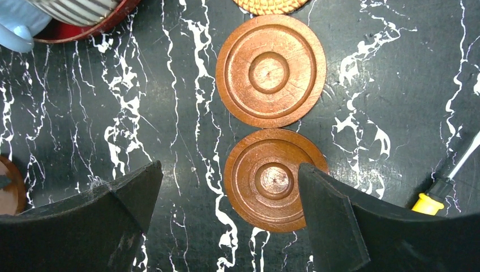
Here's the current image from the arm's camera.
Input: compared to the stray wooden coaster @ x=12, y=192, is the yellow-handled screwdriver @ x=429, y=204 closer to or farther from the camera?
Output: Closer.
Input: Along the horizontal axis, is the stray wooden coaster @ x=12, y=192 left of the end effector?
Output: Yes.
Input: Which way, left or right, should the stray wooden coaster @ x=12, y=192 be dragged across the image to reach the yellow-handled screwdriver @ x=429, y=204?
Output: Right.
